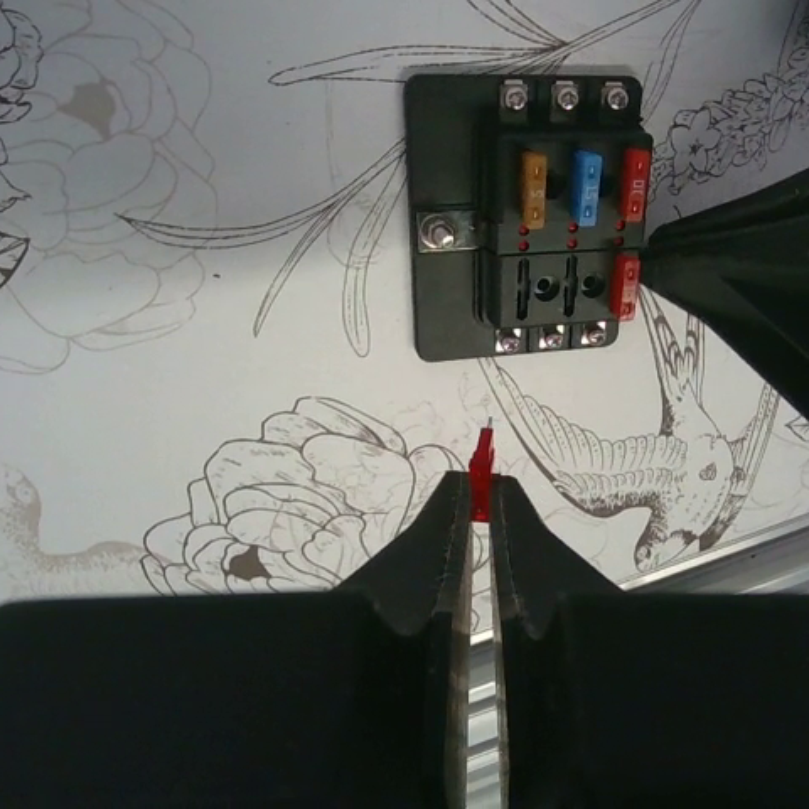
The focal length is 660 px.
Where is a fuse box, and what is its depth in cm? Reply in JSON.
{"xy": [528, 167], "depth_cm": 17.3}
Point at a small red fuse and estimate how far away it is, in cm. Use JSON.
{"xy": [486, 487], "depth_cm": 13.1}
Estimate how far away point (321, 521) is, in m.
0.241
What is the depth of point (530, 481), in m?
0.256
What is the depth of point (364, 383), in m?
0.221
